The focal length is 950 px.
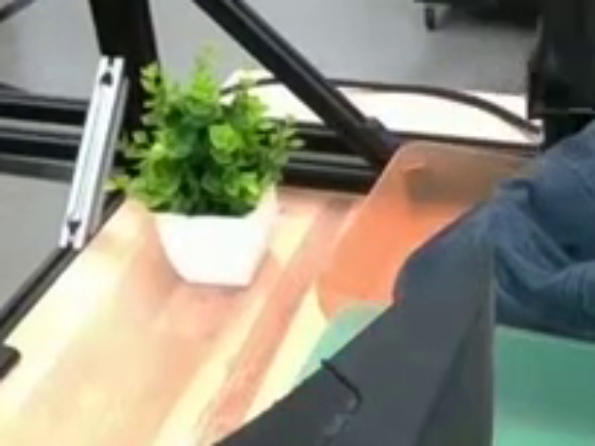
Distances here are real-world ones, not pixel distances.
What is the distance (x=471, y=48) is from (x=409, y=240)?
7.077 feet

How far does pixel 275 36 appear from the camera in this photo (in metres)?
0.751

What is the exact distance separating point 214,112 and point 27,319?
0.680 ft

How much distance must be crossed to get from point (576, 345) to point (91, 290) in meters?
0.366

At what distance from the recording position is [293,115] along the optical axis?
0.804m

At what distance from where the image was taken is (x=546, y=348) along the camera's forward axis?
0.564m

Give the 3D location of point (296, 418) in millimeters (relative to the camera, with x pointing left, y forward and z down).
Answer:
(0, 69, 14)

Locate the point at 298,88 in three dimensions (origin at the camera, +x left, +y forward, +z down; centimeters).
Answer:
(-0.4, 76.0, -10.8)

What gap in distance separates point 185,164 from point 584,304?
27.9 centimetres

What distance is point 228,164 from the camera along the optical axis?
64.7cm

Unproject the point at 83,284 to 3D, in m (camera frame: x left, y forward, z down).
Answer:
(0.151, 0.748, 0.043)

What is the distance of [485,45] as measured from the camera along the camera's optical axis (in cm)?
278.0

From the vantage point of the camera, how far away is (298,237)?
769mm

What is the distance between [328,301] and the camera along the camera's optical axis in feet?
2.217

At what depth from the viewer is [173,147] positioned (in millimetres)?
643

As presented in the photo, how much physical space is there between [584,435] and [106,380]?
311 millimetres

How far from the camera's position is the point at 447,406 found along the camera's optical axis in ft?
0.236

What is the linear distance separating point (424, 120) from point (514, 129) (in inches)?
3.33
